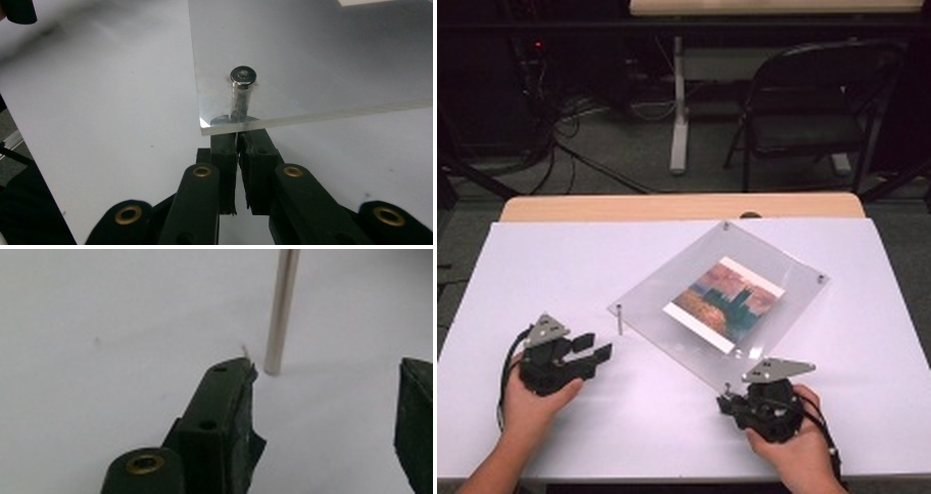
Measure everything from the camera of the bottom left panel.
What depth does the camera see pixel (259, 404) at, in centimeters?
About 15.5 centimeters

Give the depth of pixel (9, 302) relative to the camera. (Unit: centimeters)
About 18.2 centimeters

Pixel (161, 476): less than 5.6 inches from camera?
Yes

